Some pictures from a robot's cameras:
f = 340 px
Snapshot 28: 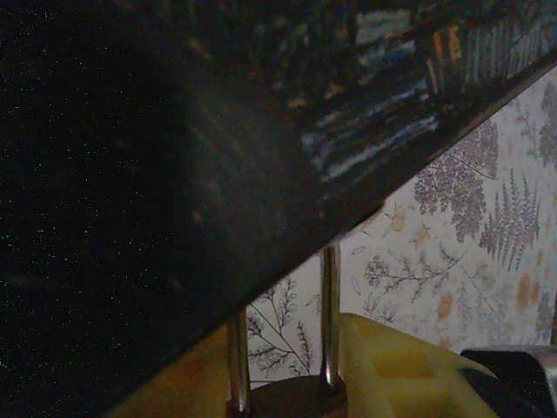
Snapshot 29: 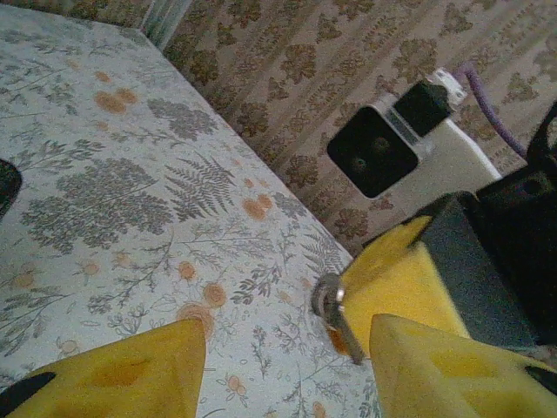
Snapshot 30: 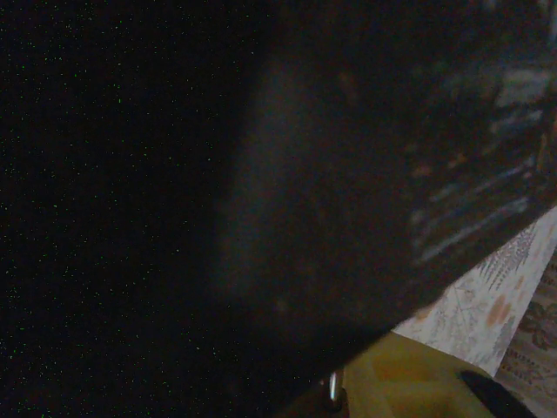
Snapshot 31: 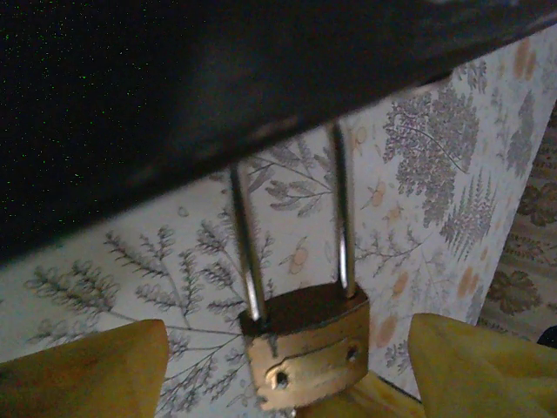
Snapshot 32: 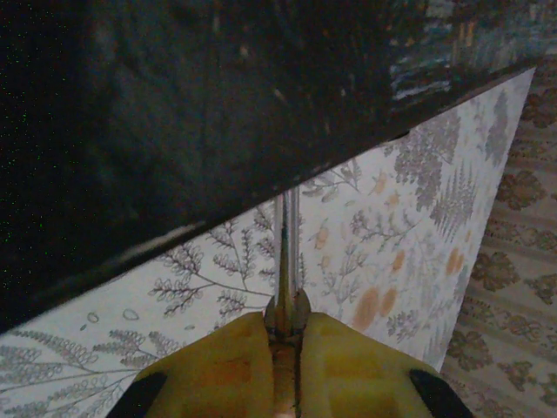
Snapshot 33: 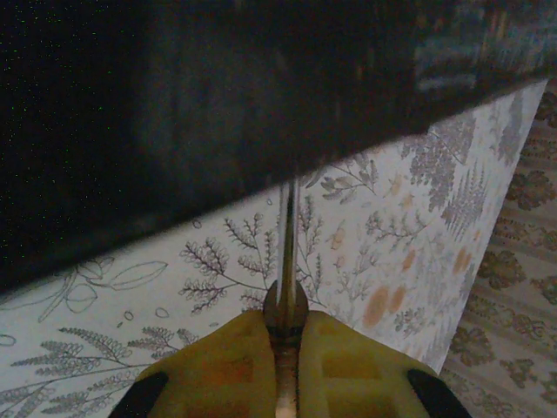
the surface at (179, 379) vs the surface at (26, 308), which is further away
surface at (26, 308)
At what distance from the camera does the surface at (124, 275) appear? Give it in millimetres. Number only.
115
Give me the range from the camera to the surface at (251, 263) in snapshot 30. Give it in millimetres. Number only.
38
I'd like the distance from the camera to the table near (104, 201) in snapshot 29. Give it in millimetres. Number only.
339
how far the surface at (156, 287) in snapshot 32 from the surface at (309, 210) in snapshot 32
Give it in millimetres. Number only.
92
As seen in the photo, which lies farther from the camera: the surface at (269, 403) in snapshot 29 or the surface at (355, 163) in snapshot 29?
surface at (269, 403) in snapshot 29
